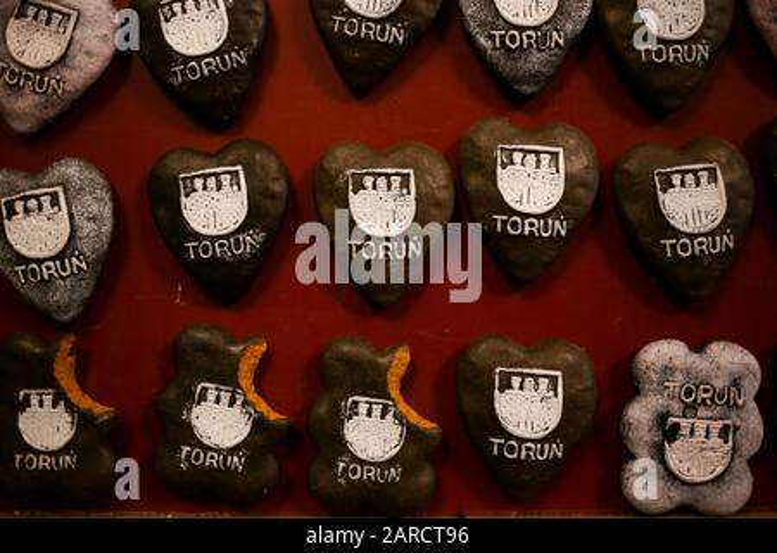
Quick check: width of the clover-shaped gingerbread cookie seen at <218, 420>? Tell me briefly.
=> Best guess: 4.1 cm.
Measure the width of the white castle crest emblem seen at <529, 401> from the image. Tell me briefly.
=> About 2.7 cm.
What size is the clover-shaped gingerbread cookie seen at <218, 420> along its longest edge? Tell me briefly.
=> 6.0 cm or so.
